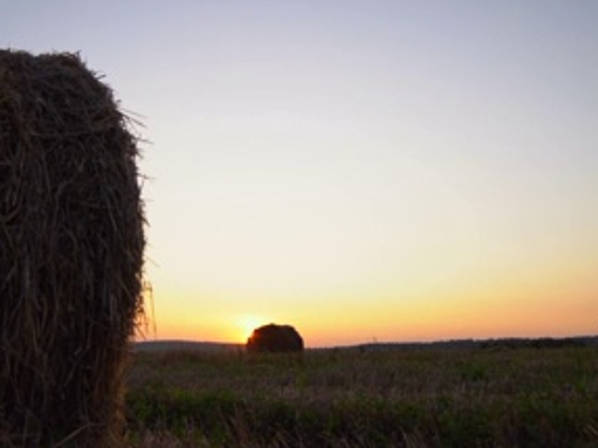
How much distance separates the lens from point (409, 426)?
5.71 meters

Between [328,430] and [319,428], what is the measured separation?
0.20 metres

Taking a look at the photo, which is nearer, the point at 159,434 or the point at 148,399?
the point at 159,434

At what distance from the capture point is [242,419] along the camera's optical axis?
635 centimetres

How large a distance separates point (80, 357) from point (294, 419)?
284 cm

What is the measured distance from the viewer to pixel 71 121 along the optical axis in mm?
4132

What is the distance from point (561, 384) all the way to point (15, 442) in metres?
6.54

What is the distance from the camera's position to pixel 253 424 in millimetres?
6450

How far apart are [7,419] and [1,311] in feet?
1.85

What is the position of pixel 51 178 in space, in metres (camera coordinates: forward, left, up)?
(3.88, 1.45, 0.27)

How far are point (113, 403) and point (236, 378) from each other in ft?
21.3

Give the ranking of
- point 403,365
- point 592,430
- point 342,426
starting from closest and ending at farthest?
point 592,430
point 342,426
point 403,365

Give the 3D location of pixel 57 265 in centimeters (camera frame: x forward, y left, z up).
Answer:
(378, 137, -24)

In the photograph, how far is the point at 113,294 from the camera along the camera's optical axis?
4095 mm

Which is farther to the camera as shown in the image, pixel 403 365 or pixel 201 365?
pixel 201 365

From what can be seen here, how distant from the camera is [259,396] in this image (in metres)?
7.19

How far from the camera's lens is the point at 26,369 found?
3566 millimetres

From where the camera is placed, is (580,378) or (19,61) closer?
(19,61)

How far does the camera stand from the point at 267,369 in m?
12.2

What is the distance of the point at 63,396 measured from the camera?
3855 mm

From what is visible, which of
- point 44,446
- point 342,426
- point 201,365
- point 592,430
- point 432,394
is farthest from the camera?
point 201,365

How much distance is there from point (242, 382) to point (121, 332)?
18.5 ft

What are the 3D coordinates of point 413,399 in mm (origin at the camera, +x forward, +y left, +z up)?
(6691, -1055, -1653)
